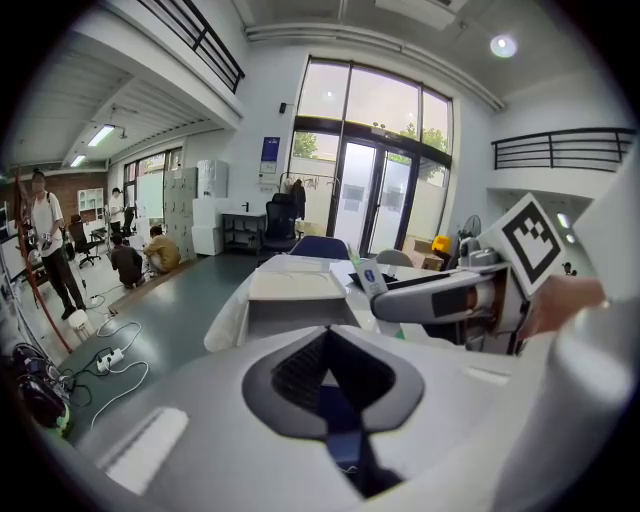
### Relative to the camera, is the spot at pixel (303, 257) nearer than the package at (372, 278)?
no

